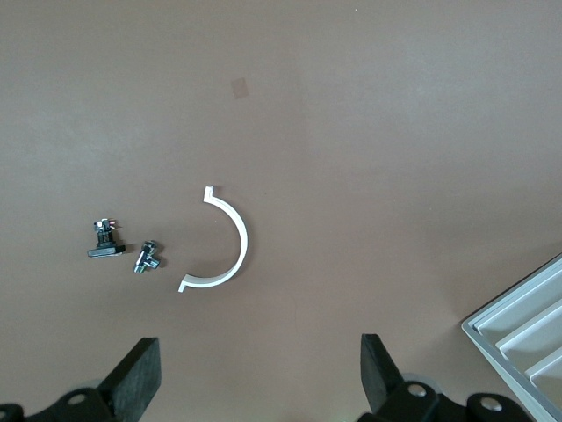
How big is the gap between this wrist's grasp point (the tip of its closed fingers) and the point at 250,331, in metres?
0.491

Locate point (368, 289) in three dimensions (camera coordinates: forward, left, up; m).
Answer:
(0.607, -0.151, -0.133)

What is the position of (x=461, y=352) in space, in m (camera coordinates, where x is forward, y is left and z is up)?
(0.624, -0.329, -0.255)

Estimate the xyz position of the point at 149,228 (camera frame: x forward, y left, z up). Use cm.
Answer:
(59.7, 23.6, -2.3)

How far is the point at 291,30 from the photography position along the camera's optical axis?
20.86 inches

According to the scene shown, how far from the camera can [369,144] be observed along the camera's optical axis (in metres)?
0.559

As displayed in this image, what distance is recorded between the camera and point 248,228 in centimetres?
59.2

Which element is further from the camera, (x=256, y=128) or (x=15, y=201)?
(x=15, y=201)

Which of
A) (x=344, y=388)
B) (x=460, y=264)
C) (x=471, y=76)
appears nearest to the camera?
(x=471, y=76)

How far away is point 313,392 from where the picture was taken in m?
0.649

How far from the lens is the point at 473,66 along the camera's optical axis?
1.743ft

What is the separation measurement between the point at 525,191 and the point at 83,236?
2.516 feet

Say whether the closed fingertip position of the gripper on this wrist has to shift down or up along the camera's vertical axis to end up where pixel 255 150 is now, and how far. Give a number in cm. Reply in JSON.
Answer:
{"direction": "up", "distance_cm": 16.9}

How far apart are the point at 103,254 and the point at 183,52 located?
366 millimetres

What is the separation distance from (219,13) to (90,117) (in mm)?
271

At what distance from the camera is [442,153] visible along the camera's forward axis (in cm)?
55.8

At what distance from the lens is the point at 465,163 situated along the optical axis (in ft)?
1.835

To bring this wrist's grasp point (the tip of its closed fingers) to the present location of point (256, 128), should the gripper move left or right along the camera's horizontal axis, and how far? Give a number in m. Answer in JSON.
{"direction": "left", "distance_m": 0.034}

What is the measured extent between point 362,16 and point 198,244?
0.458 meters

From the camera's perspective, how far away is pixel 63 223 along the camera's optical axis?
23.64 inches

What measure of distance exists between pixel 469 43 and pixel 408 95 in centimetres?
11.8

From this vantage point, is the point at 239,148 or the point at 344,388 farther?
the point at 344,388

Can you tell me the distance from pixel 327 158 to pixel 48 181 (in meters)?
0.484

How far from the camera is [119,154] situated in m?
0.575

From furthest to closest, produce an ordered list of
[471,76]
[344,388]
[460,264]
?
[344,388] → [460,264] → [471,76]

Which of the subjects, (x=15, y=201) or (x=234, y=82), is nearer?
(x=234, y=82)

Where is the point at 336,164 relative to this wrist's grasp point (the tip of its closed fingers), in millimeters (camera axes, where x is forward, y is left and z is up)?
(403, -99, 145)
